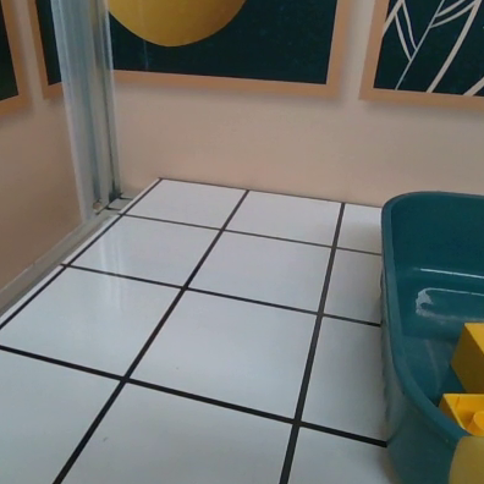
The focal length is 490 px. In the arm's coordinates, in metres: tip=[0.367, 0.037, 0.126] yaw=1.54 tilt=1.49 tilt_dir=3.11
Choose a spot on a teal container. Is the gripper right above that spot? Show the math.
Teal container: at (467, 257)
Going straight down, the gripper lands: below the image
Offset right in the image ≈ 0.193 m
Offset up in the image ≈ 0.253 m
Image right, in the arm's axes = (cos(yaw), sin(yaw)) = (cos(1.54), sin(1.54)) = (0.031, 1.000)
Image up, in the arm's axes = (-sin(yaw), cos(yaw)) = (-1.000, 0.031)
Move = offset right × image right + offset up × image up = 0.193 × (0.031, 1.000) + 0.253 × (-1.000, 0.031) = (-0.247, 0.201) m
Target = tip + move = (0.367, 0.037) + (-0.247, 0.201) = (0.120, 0.238) m
Length of the move = √((-0.247)² + 0.201²) = 0.318 m
Lined up (within 0.02 m)? 0.318 ≥ 0.02, so no
